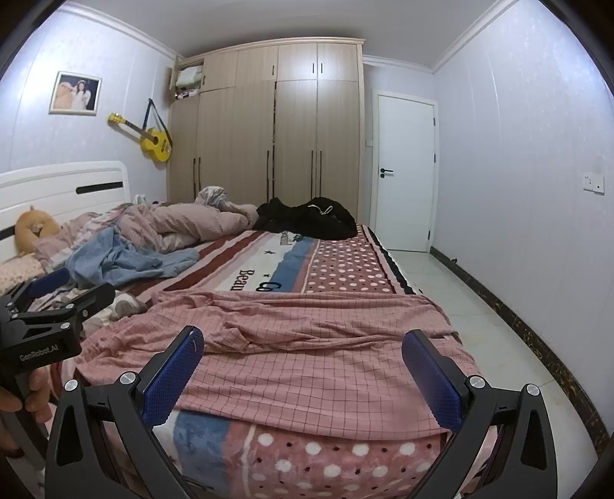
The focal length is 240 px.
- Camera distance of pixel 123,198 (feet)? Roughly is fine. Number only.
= 5
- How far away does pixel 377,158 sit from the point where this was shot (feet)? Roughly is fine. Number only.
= 8
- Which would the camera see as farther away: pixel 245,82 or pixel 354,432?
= pixel 245,82
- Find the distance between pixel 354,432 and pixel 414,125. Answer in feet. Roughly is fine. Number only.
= 10
